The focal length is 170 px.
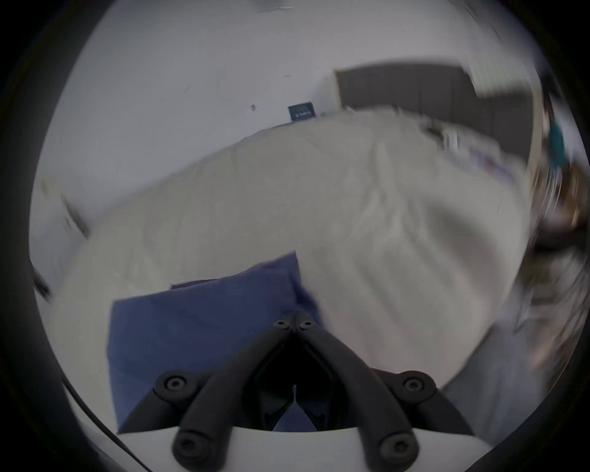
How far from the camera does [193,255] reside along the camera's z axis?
0.727ft

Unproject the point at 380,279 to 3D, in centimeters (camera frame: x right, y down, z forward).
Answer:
(8.9, 4.5, 16.6)

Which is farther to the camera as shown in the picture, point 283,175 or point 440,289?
point 283,175

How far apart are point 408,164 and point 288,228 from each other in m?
0.319

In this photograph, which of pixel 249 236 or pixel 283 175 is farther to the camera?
pixel 283 175

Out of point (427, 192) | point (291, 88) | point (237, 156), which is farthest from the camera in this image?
point (291, 88)

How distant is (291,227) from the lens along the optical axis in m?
0.236

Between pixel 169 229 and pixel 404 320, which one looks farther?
pixel 169 229

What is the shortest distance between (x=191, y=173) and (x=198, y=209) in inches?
12.81

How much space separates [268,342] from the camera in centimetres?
7.3

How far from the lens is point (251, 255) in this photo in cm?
21.2

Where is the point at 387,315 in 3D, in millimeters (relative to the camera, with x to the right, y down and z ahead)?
(87, 75, 140)

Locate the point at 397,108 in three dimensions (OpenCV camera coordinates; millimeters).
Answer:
(473, -595, 576)

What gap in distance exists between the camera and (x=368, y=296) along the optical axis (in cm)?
15.6

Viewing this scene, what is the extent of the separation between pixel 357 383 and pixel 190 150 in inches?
47.83

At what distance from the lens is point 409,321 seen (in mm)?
131

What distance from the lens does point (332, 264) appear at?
7.40 inches

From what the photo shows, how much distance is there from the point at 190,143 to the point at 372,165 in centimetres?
104.6

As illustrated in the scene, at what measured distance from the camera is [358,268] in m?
0.179

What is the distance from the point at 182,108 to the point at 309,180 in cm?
101.2

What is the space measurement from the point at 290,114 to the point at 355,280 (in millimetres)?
1172

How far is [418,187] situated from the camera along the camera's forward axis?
0.261 metres

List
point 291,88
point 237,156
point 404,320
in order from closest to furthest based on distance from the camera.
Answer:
point 404,320
point 237,156
point 291,88
